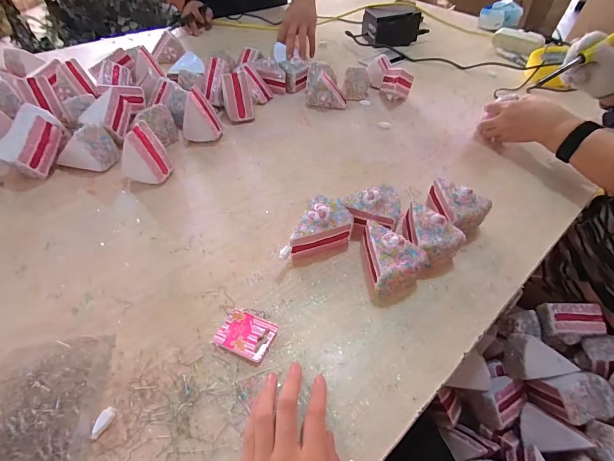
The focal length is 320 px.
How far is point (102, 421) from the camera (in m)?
0.285
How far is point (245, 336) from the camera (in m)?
0.349
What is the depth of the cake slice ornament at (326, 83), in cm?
71.3
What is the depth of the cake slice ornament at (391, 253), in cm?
40.2
